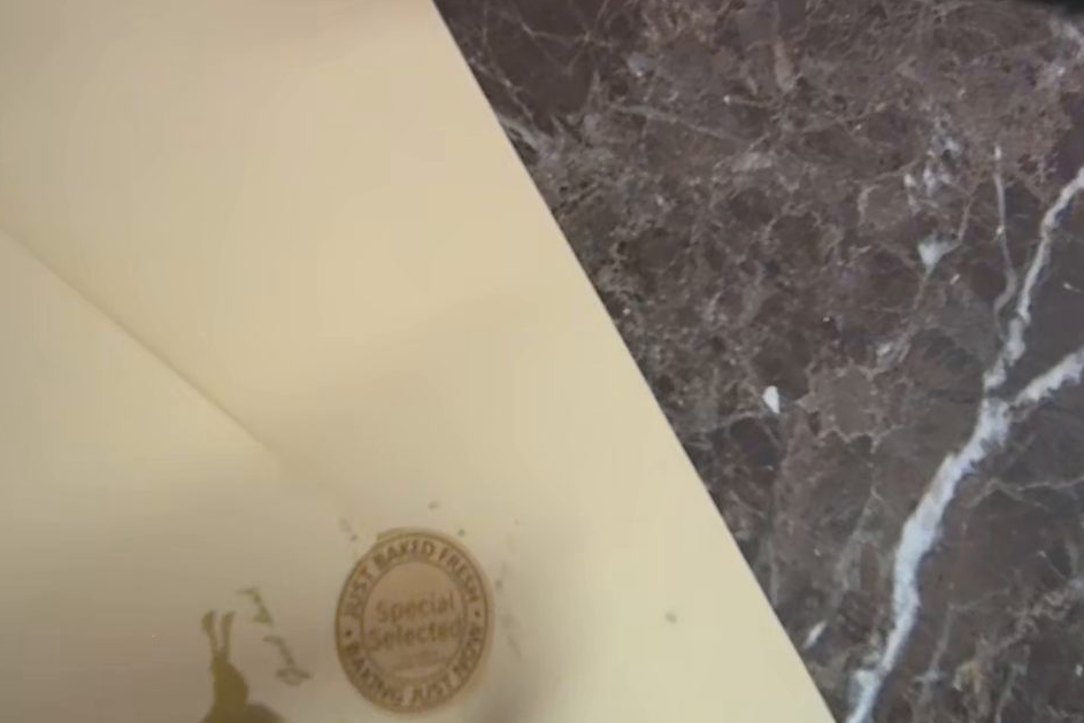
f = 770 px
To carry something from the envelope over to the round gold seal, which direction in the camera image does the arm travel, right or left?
right
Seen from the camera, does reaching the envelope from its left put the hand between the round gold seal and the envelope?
no
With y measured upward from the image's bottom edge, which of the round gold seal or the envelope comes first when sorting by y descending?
the envelope
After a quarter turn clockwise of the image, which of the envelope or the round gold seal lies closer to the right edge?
the envelope
